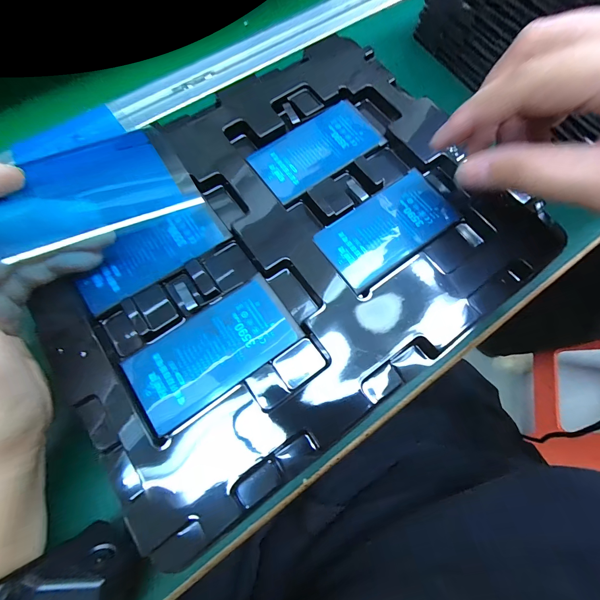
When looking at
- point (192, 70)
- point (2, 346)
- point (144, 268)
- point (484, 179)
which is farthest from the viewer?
point (192, 70)

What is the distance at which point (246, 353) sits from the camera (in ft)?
0.511

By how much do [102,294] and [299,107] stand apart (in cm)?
17.5

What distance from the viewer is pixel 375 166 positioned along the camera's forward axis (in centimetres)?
19.5

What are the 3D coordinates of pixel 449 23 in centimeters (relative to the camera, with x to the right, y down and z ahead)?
(13.1, -24.2, 25.8)

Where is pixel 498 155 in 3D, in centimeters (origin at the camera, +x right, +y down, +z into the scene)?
(9.3, -6.8, 13.8)

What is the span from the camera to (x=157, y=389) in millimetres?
148

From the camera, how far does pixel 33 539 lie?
0.138 m

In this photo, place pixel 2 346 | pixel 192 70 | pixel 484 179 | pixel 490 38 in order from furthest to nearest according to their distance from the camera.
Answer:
pixel 192 70 → pixel 490 38 → pixel 484 179 → pixel 2 346

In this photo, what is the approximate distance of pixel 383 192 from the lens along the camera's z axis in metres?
0.188

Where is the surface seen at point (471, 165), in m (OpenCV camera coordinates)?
(0.085, -0.067, 0.147)

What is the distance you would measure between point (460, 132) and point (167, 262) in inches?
6.63

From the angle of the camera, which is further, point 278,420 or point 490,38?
point 490,38

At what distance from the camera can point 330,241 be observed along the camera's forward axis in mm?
178

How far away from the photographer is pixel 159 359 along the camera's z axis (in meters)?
0.153

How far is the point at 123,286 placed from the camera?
164 millimetres

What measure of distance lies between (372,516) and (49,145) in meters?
0.398

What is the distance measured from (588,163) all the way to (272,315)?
15.1 cm

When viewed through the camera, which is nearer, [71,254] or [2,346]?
[2,346]

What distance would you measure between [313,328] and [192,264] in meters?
0.077

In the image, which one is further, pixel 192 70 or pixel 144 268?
pixel 192 70

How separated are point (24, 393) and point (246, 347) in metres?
0.093

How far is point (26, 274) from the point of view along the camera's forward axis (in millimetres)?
148
